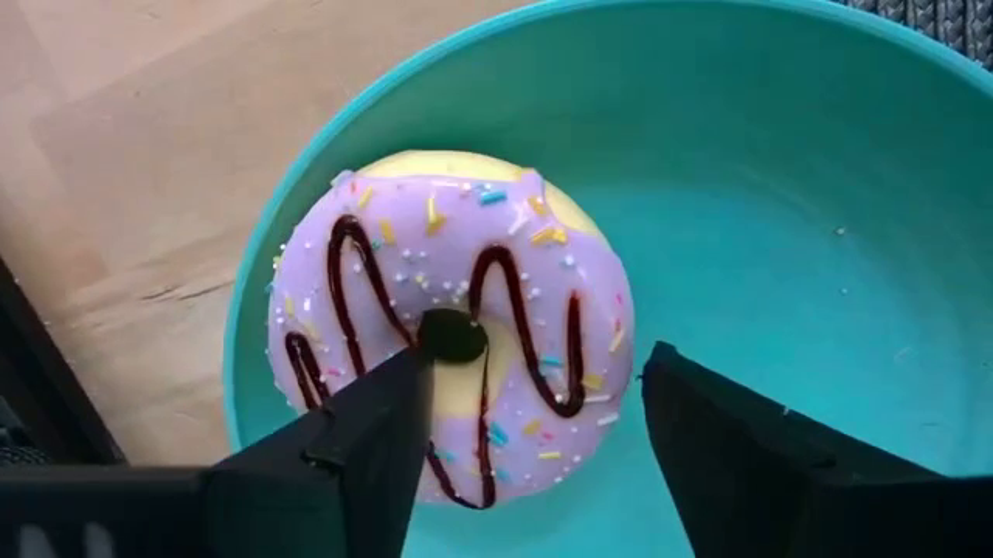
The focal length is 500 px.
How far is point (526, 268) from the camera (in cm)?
9.6
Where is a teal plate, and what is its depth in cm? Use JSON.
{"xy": [761, 130], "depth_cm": 10.8}
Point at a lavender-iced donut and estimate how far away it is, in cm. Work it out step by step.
Pixel: (415, 242)
Edge pixels: (309, 212), (606, 429)
Size in pixels = sqrt((606 - 309)^2 + (429 - 212)^2) = 368 px
Actual size ≈ 7.6 cm
Distance from the camera = focal length * actual size / size in pixels = 500 * 7.6 / 368 = 10.3 cm
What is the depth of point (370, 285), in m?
0.099
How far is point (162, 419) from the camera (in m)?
0.164
